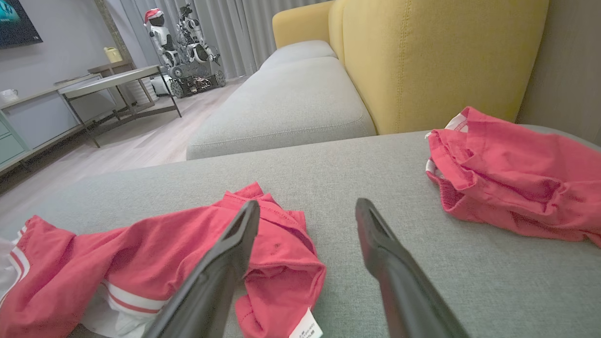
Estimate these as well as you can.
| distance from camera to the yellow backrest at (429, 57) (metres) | 0.49 |
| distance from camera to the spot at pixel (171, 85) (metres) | 3.16 |
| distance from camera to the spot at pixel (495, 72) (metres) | 0.49 |
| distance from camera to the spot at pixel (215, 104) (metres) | 2.54 |
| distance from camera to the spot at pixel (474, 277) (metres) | 0.19 |
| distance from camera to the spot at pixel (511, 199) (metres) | 0.20 |
